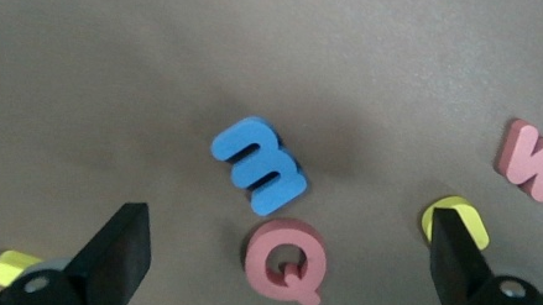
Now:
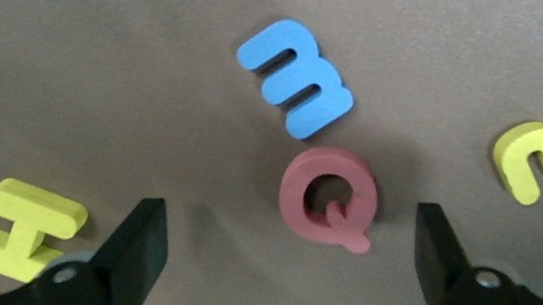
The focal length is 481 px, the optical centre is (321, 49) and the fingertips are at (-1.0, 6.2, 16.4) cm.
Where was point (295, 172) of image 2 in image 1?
[258, 242]
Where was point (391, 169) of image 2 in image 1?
[337, 237]
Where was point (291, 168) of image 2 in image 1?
[254, 239]
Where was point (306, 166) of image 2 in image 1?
[267, 237]
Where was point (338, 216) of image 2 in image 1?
[294, 278]
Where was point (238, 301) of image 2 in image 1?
out of view
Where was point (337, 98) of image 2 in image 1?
[293, 182]
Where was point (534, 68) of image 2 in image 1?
[454, 153]
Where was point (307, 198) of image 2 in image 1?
[268, 263]
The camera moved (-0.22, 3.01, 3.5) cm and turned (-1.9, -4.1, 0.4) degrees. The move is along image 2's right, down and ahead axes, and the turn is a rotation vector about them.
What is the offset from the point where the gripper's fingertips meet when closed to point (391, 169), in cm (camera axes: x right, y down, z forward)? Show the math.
Match in image 1: (337, 237)
Lens distortion: small
With the camera's turn undone = (337, 237) rotated by (1.9, 4.1, -0.4) degrees = (372, 219)
Shift in y = 219 - 169 = 50 px
Pixels from centre = 219 - 49 = 170 px
Depth = (focal length * move down - pixels from centre * move ahead) / shift = (481 * 3.01 - 170 * 3.5) / 50 = (1447.81 - 595) / 50 = 852.81 / 50 = 17.1 cm
Right of the camera = (x - centre x) * depth / focal length = (391 - 321) * 17.1 / 481 = 2.5 cm
Down from the camera = (y - centre y) * depth / focal length = (169 - 49) * 17.1 / 481 = 4.3 cm
Offset = (right, down, depth) - fingertips = (2.5, 4.3, 17.1) - (-1.0, 6.2, 16.4) = (3.5, -1.9, 0.7) cm
Would the fingertips close on that exact spot? maybe
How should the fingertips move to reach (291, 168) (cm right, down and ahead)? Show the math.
Match in image 1: (254, 239)
Lens distortion: small
With the camera's turn undone = (254, 239) rotated by (1.9, 4.1, -0.4) degrees = (291, 220)
Shift in y = 220 - 168 = 52 px
Pixels from centre = 220 - 49 = 171 px
Depth = (focal length * move down - pixels from centre * move ahead) / shift = (481 * 3.01 - 171 * 3.5) / 52 = (1447.81 - 598.5) / 52 = 849.31 / 52 = 16.3 cm
Right of the camera = (x - centre x) * depth / focal length = (291 - 321) * 16.3 / 481 = -1.0 cm
Down from the camera = (y - centre y) * depth / focal length = (168 - 49) * 16.3 / 481 = 4.0 cm
Offset = (right, down, depth) - fingertips = (-1.0, 4.0, 16.3) - (-1.0, 6.2, 16.4) = (0.0, -2.2, -0.1) cm
Would the fingertips close on that exact spot? no
